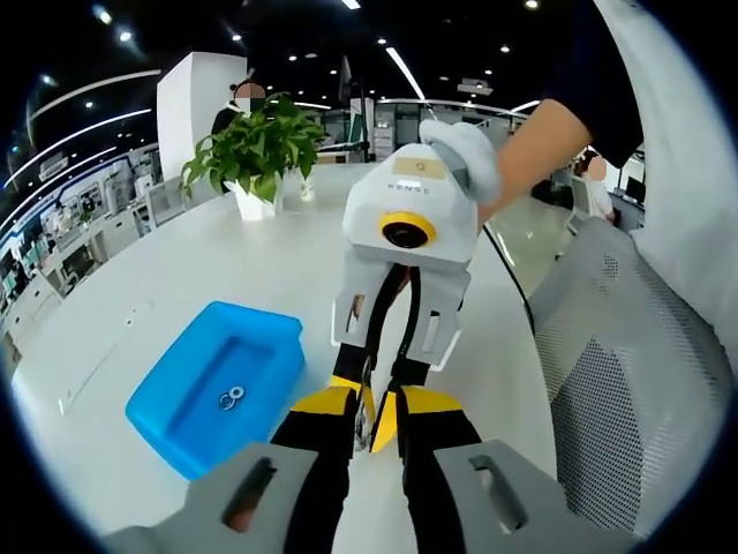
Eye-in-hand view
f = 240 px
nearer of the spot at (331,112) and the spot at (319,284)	the spot at (319,284)
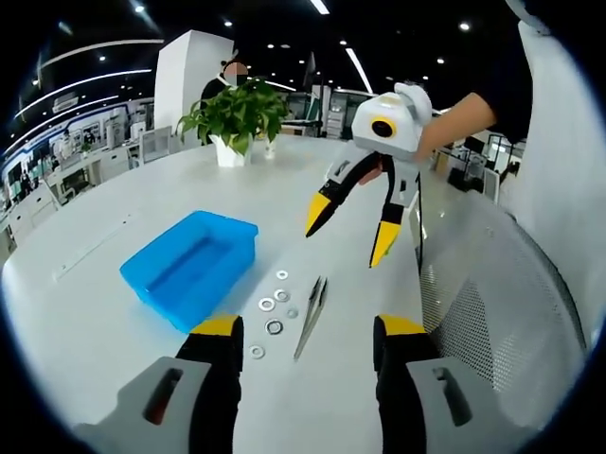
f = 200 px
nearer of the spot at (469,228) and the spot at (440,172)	the spot at (469,228)
